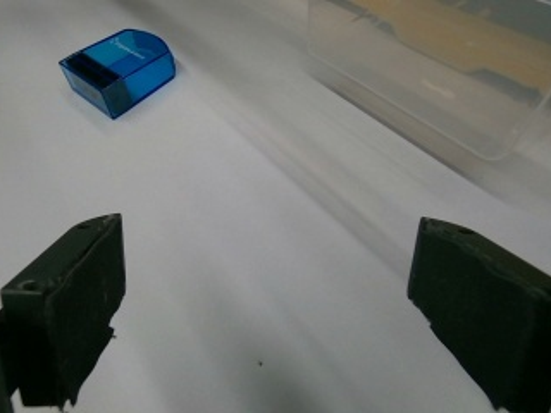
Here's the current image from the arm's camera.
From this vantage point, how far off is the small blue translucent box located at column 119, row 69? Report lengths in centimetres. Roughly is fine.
It's about 23 centimetres away.
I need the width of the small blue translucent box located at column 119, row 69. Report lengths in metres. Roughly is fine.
Maybe 0.06 metres.
